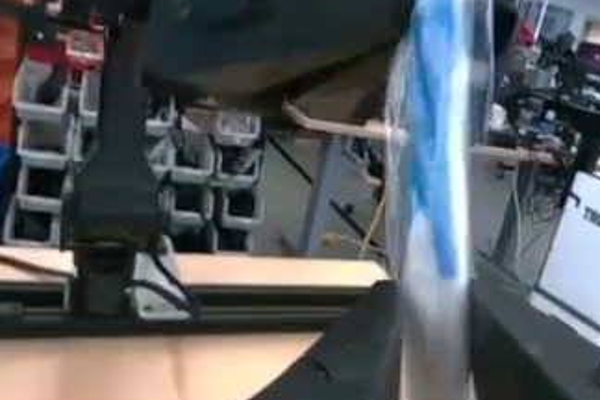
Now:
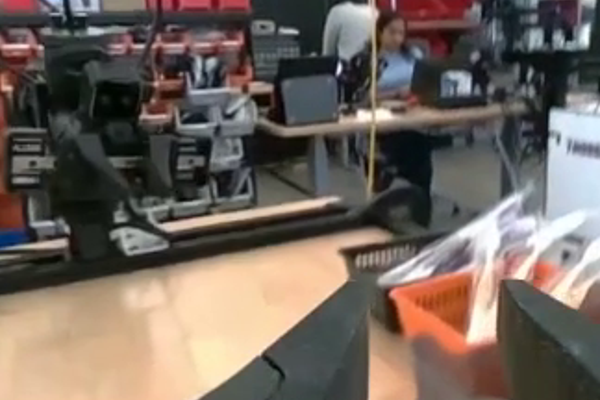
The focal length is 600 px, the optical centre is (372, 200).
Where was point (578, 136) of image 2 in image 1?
[599, 205]
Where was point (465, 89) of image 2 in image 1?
[498, 124]
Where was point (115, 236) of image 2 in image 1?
[130, 292]
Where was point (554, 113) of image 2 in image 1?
[581, 176]
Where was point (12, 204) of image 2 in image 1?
[1, 118]
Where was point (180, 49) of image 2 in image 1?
hidden
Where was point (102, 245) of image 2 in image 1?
[113, 301]
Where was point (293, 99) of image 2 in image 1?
hidden
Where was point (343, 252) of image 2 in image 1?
out of view
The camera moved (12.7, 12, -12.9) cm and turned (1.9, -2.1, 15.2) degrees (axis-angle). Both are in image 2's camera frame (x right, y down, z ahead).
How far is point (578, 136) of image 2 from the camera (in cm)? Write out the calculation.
Match in image 1: (599, 205)
Lens distortion: small
Without the rotation = (599, 205) rotated by (-1.9, 2.1, -15.2) degrees = (620, 161)
Disparity in x = 620 - 578 = 42 px
Pixels from centre = 620 - 372 = 248 px
Depth = (focal length * move right - pixels from centre * move ahead) / disparity = (600 * 12.7 - 248 * (-12.9)) / 42 = (7620 - (-3199.2)) / 42 = 10819.2 / 42 = 257.6 cm
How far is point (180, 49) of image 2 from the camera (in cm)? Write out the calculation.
Match in image 1: hidden, so can't triangulate
Depth ≈ 225.5 cm
